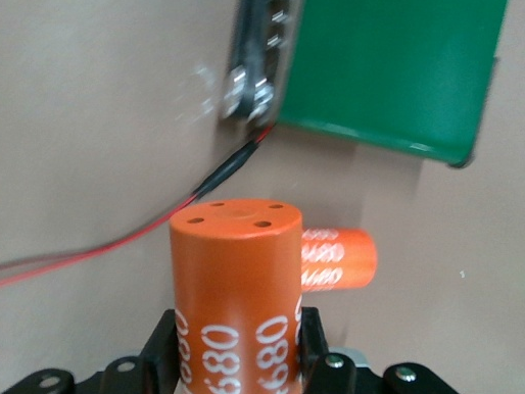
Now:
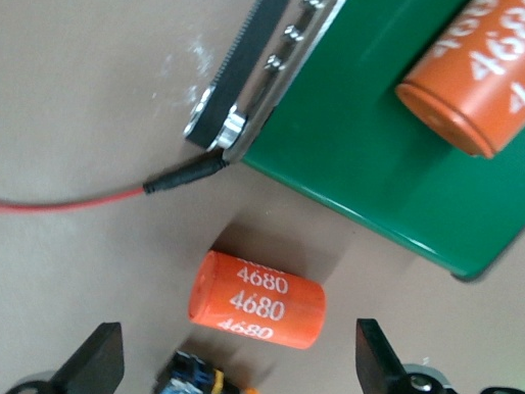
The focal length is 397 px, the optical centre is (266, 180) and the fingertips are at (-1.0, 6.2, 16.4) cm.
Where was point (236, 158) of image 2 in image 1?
[272, 121]
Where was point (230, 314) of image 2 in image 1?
[303, 267]
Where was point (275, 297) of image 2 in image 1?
[332, 241]
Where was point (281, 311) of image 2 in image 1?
[341, 250]
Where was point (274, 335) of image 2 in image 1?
[342, 275]
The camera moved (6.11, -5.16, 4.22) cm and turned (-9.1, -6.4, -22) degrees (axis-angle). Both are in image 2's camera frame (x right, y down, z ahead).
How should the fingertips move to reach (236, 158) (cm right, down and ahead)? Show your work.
In image 1: (272, 121)
Lens distortion: small
With the camera's turn undone = (272, 121) rotated by (9.1, 6.4, 22) degrees = (352, 71)
Disparity in x = 352 - 236 = 116 px
Pixels from centre = 352 - 266 = 86 px
Depth = (focal length × move right - pixels from centre × move ahead) / disparity = (397 × 6.11 - 86 × 4.22) / 116 = (2425.67 - 362.92) / 116 = 2062.75 / 116 = 17.8 cm
Right of the camera = (x - centre x) × depth / focal length = (236 - 266) × 17.8 / 397 = -1.3 cm
Down from the camera = (y - centre y) × depth / focal length = (158 - 180) × 17.8 / 397 = -1.0 cm
Offset = (right, down, depth) - fingertips = (-1.3, -1.0, 17.8) - (-1.0, 6.2, 16.4) = (-0.3, -7.2, 1.4) cm
Between the fingers? no
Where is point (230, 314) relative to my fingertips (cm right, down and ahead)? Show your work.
In image 1: (303, 267)
Lens distortion: small
With the camera's turn undone = (303, 267) rotated by (9.1, 6.4, 22) degrees = (323, 220)
Disparity in y = 220 - 314 = -94 px
Pixels from centre = 220 - 180 = 40 px
Depth = (focal length × move down - pixels from centre × move ahead) / disparity = (397 × (-5.16) - 40 × 4.22) / (-94) = (-2048.52 - 168.8) / (-94) = -2217.32 / (-94) = 23.6 cm
Right of the camera = (x - centre x) × depth / focal length = (230 - 266) × 23.6 / 397 = -2.1 cm
Down from the camera = (y - centre y) × depth / focal length = (314 - 180) × 23.6 / 397 = 8.0 cm
Offset = (right, down, depth) - fingertips = (-2.1, 8.0, 23.6) - (-1.0, 6.2, 16.4) = (-1.1, 1.8, 7.2) cm
Between the fingers? no
